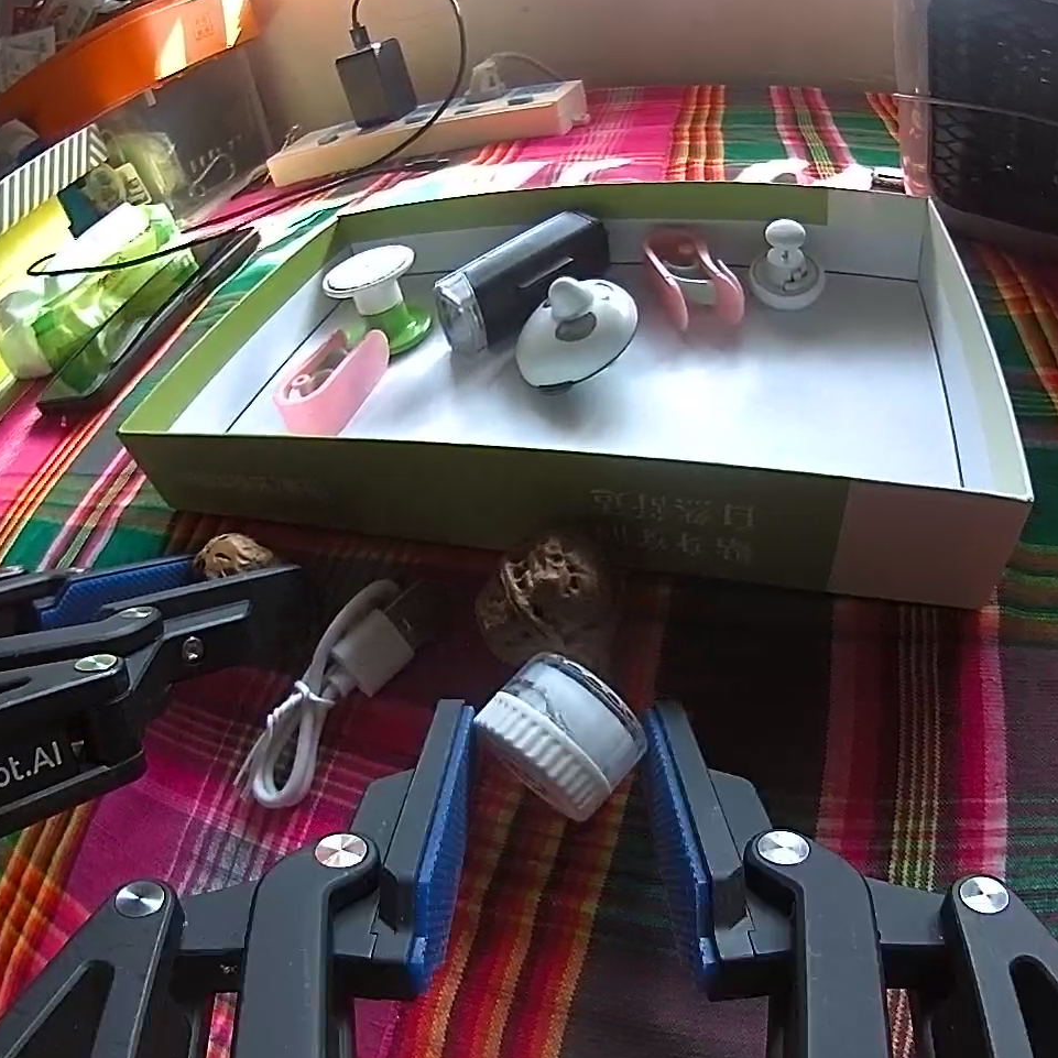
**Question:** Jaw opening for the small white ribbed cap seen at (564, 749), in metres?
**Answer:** around 0.026 m

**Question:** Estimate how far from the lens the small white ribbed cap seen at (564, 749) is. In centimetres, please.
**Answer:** around 10.4 cm

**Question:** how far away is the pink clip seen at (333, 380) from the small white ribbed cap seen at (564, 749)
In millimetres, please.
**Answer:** around 145 mm

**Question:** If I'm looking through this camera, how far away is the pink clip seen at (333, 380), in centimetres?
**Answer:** around 19.8 cm

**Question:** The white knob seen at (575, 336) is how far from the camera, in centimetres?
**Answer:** around 18.4 cm

